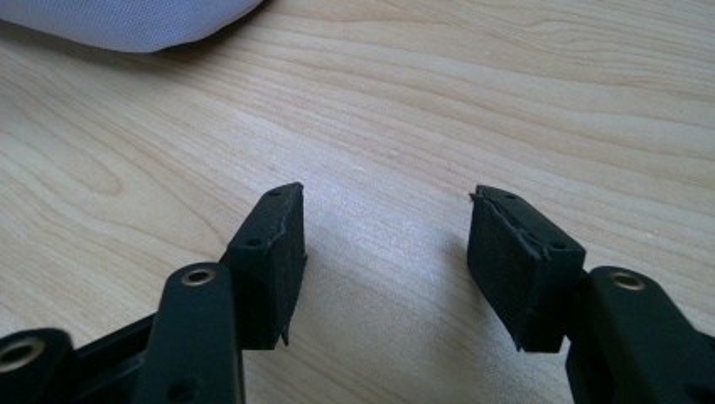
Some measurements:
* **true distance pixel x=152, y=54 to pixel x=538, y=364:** 0.177 m
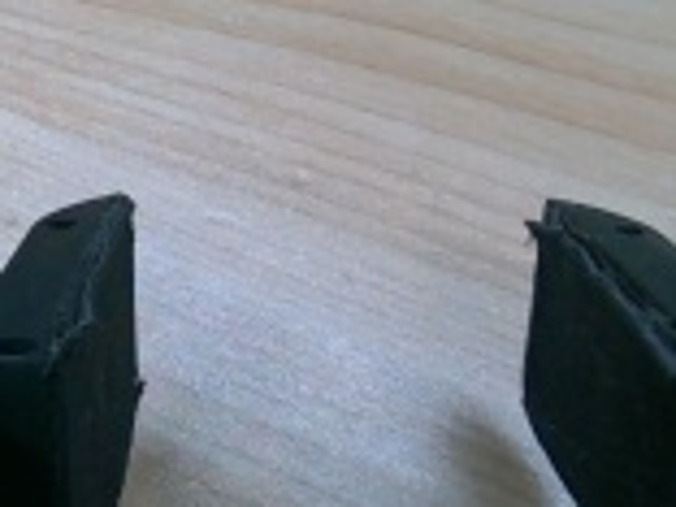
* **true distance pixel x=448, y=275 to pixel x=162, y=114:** 0.049 m
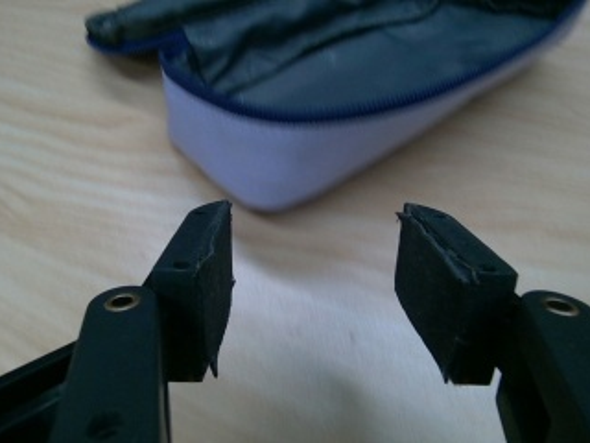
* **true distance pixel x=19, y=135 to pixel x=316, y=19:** 0.172 m
